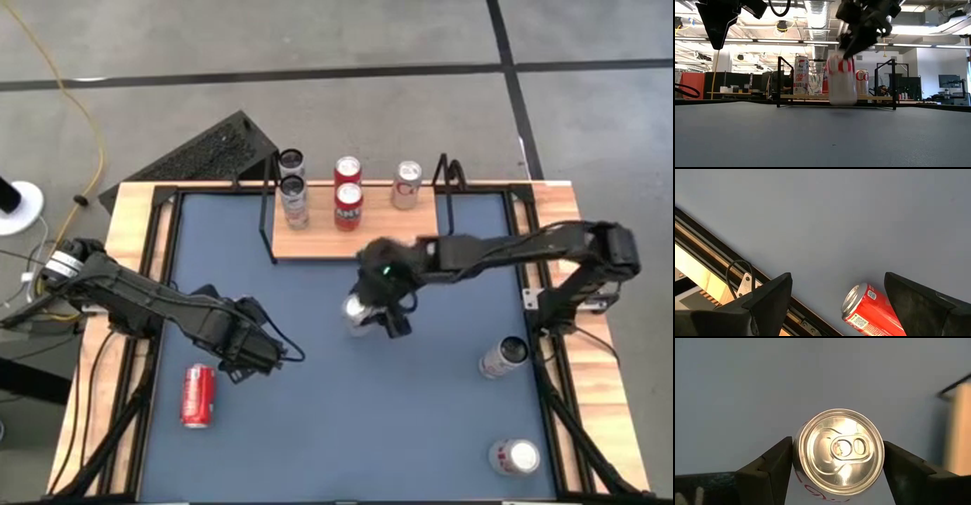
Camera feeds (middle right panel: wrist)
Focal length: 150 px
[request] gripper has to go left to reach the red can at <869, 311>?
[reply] no
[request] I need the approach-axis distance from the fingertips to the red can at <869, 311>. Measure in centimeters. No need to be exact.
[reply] approximately 4 cm
